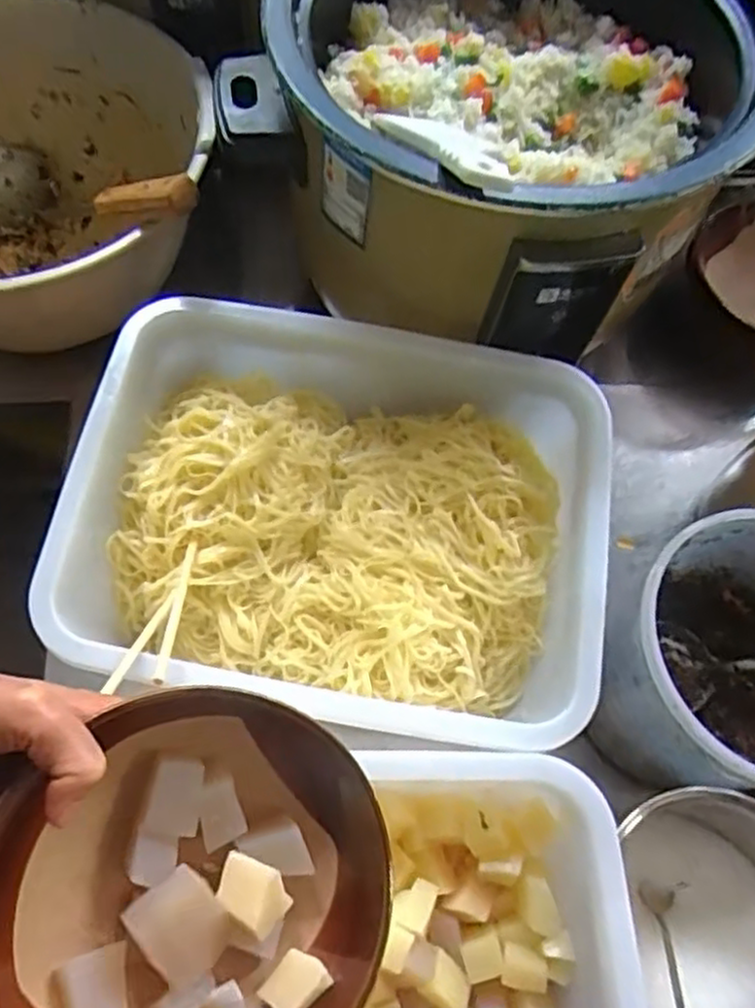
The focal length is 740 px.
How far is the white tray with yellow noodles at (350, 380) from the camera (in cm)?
48.8
